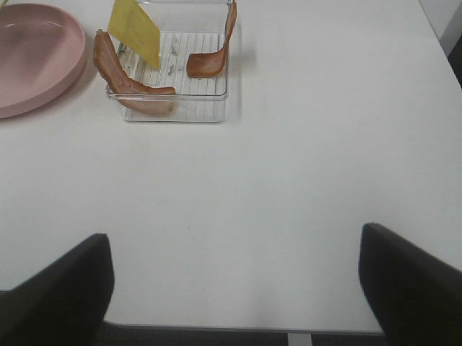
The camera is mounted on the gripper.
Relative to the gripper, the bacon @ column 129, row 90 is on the left.
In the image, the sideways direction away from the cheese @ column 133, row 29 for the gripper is right.
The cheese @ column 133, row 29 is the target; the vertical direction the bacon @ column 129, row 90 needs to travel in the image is up.
